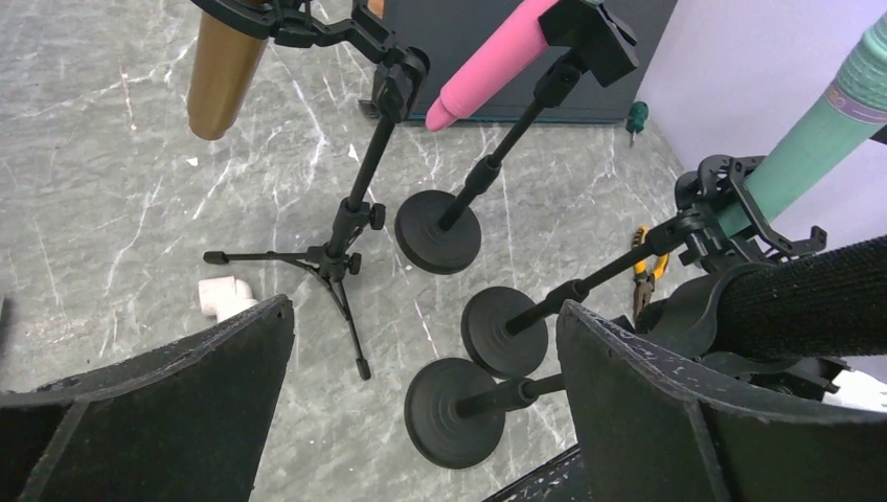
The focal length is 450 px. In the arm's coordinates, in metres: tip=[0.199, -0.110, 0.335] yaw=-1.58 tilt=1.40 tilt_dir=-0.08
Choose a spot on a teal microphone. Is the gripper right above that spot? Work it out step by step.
Teal microphone: at (845, 117)
Going straight down, the gripper lands at: (303, 428)
Gap right in the picture ≈ 0.232 m
Gap up in the picture ≈ 0.135 m
Picture right, in the arm's axes = (cos(yaw), sin(yaw)) = (cos(-1.58), sin(-1.58)) = (-0.009, -1.000)
Picture up, in the arm's axes = (-sin(yaw), cos(yaw)) = (1.000, -0.009)
Move = gap right * picture right + gap up * picture up = 0.232 * (-0.009, -1.000) + 0.135 * (1.000, -0.009) = (0.133, -0.233) m
Target = tip + move = (0.199, -0.110) + (0.133, -0.233) = (0.332, -0.343) m
Distance to move = sqrt(0.133^2 + (-0.233)^2) = 0.268 m
Lined up (within 0.02 m)? 0.268 >= 0.02, so no
